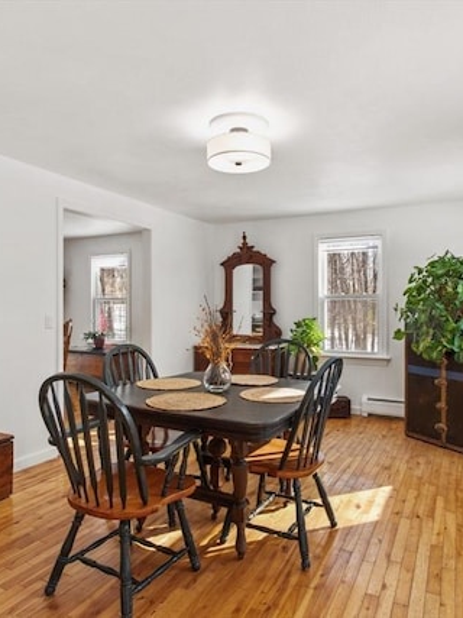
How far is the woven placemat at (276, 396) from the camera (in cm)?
261.3
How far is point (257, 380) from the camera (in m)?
3.05
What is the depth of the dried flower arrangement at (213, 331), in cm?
274.4
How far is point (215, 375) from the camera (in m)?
2.76
